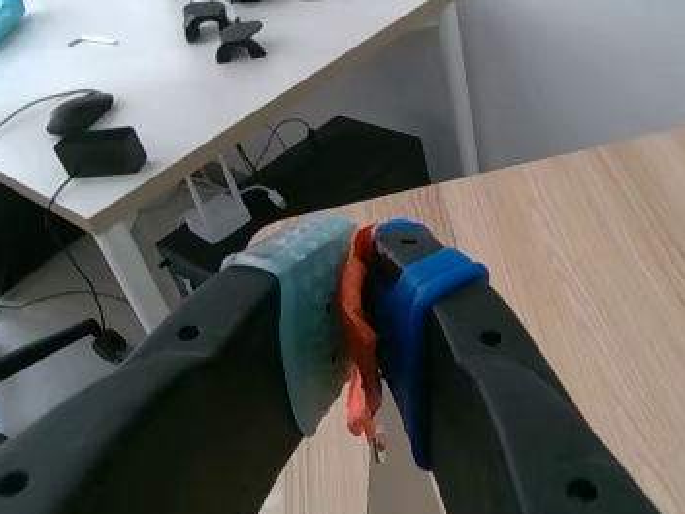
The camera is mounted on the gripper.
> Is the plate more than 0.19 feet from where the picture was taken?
not found
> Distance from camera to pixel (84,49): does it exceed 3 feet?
yes
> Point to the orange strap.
(359,352)
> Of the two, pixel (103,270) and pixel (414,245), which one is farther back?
pixel (103,270)
